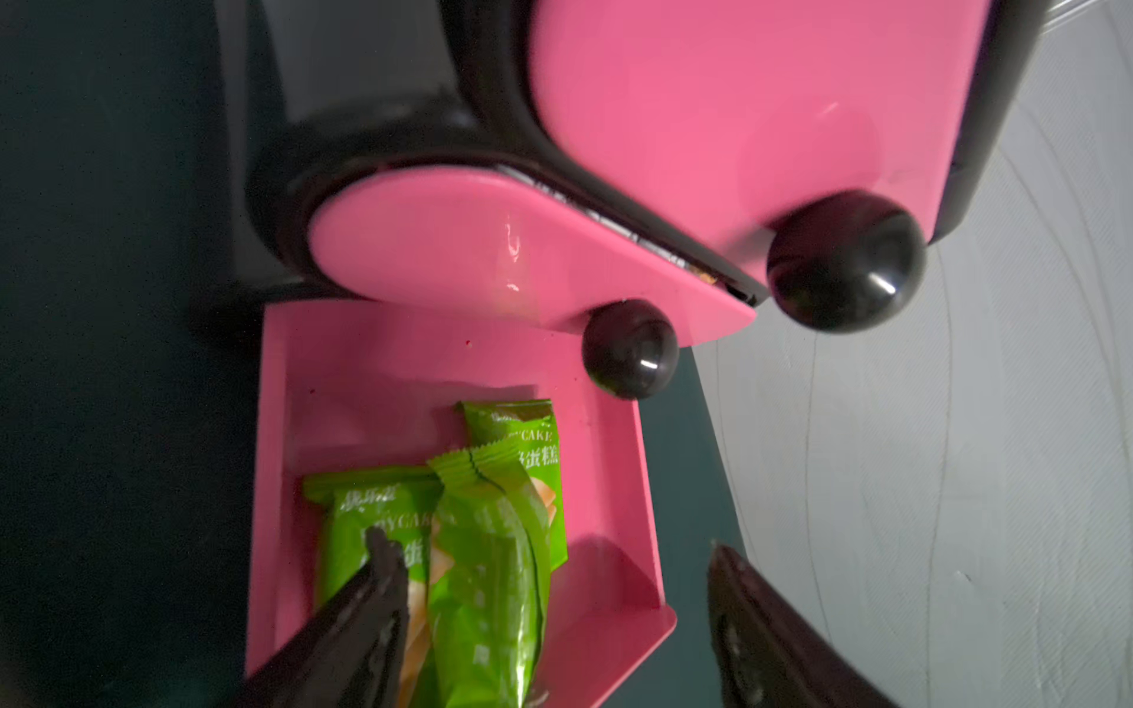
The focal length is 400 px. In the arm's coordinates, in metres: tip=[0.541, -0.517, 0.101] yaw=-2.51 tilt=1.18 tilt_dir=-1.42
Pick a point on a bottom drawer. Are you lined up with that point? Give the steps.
Bottom drawer: at (619, 491)
Going straight down, the gripper lands at: (492, 567)
Error right in the image ≈ 0.105 m
Error up in the image ≈ 0.033 m
Image right, in the arm's axes = (cos(yaw), sin(yaw)) = (cos(-2.51), sin(-2.51)) = (-0.807, -0.590)
Image up, in the arm's axes = (-sin(yaw), cos(yaw)) = (0.590, -0.807)
Move = error right × image right + error up × image up = 0.105 × (-0.807, -0.590) + 0.033 × (0.590, -0.807) = (-0.065, -0.089) m
Target = tip + move = (0.541, -0.517) + (-0.065, -0.089) = (0.476, -0.606) m
Length of the move = √((-0.065)² + (-0.089)²) = 0.110 m
Lined up (within 0.02 m)? 0.110 ≥ 0.02, so no
